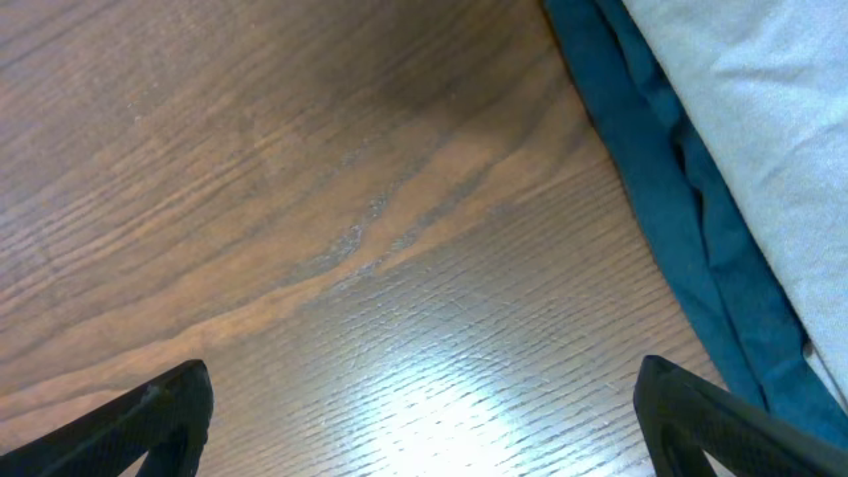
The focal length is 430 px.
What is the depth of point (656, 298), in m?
0.20
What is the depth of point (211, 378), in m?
0.24
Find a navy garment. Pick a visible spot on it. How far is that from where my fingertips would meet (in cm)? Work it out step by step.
Where the fingertips would meet: pixel (419, 394), depth ≈ 9.5 cm
Navy garment: pixel (637, 199), depth ≈ 19.8 cm
Forward = object depth − fingertip depth = 19.8 − 9.5 = 10.3 cm
Right of the fingertips ≈ 10.1 cm
Down from the fingertips ≈ -5.2 cm
Total distance = √(forward² + right² + down²) = √(10.3² + 10.1² + (-5.2)²) = 15.3 cm
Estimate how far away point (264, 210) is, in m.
0.23
